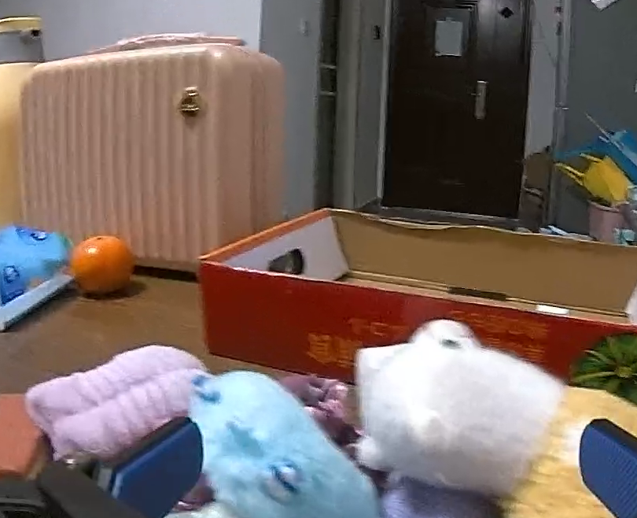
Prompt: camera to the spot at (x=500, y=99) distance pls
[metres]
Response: It's 4.49 metres away.

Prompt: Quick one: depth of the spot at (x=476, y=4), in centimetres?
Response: The depth is 435 centimetres.

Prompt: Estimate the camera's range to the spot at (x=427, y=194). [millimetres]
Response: Its depth is about 4920 millimetres.

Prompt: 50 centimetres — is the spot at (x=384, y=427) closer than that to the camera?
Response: yep

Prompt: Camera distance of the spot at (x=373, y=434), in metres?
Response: I'd estimate 0.20 metres.

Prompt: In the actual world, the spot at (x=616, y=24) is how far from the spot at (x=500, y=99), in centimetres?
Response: Approximately 199 centimetres.

